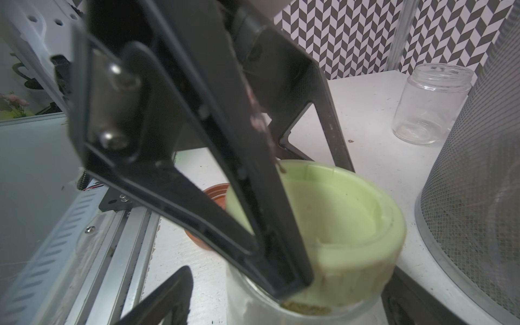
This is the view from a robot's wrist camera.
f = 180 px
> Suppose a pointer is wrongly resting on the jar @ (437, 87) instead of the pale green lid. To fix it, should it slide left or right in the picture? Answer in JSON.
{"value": "left"}
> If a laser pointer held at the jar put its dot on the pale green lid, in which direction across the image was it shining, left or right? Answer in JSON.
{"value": "left"}
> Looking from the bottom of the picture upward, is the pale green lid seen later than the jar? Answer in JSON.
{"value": "no"}
